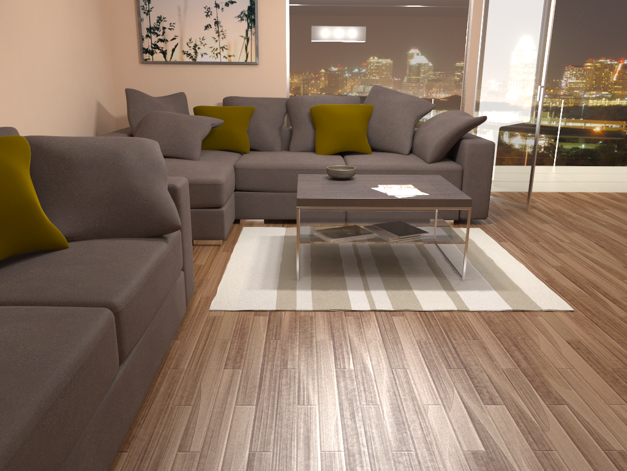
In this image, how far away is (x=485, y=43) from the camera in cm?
581

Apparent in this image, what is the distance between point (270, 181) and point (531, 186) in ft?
8.77

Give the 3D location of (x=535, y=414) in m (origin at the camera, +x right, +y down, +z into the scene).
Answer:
(0.89, 0.72, 2.19)

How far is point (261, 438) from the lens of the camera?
2.03 m

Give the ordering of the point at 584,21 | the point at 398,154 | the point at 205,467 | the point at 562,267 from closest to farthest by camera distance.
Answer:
the point at 205,467
the point at 562,267
the point at 398,154
the point at 584,21

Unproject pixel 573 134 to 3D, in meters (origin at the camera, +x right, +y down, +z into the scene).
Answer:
(4.57, -1.78, 9.55)

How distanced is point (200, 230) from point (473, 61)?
3.63 m

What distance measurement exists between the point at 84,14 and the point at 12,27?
142 centimetres

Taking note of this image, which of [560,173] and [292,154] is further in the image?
[560,173]

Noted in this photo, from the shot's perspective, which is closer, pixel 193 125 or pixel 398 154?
pixel 193 125

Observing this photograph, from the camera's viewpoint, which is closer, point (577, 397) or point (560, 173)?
point (577, 397)

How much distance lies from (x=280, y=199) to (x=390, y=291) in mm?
1771

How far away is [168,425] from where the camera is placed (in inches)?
82.7

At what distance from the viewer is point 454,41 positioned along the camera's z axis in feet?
19.3

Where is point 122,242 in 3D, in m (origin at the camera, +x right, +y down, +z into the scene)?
(-0.86, 0.03, 2.46)

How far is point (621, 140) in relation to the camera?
9.34 m

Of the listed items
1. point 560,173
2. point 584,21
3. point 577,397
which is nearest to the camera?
point 577,397

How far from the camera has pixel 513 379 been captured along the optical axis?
244 cm

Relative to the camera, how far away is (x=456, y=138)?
15.9 feet

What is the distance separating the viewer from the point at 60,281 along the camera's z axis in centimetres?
200

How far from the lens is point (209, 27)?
5.77 meters

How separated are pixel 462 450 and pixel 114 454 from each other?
1.22 metres

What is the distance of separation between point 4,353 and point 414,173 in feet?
12.6
